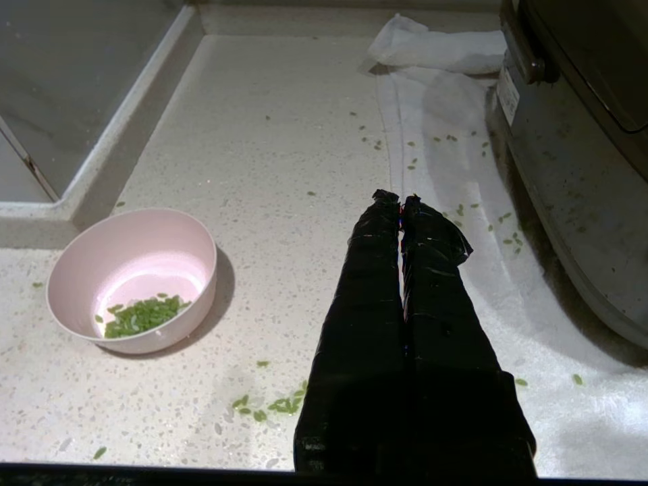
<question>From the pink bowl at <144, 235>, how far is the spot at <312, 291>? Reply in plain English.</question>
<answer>Straight-line distance, the pink bowl at <144, 235> to the spot at <312, 291>: 14.7 centimeters.</answer>
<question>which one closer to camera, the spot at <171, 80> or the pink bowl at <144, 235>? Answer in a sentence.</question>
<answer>From the camera's viewpoint, the closer of the spot at <171, 80> and the pink bowl at <144, 235> is the pink bowl at <144, 235>.</answer>
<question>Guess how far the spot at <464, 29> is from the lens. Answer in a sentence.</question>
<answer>Measured from the camera, the spot at <464, 29> is 61.1 centimeters away.</answer>
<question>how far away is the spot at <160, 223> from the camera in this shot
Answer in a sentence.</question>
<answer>From the viewpoint of this photo, the spot at <160, 223> is 37.1 centimeters away.</answer>
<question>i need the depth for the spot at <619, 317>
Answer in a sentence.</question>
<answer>From the viewpoint of this photo, the spot at <619, 317> is 26.8 centimeters away.</answer>
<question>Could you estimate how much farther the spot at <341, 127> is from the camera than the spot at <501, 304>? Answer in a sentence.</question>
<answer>The range offset of the spot at <341, 127> beyond the spot at <501, 304> is 16.3 centimeters.</answer>
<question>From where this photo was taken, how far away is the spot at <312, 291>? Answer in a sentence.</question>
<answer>From the viewpoint of this photo, the spot at <312, 291> is 36.0 centimeters away.</answer>
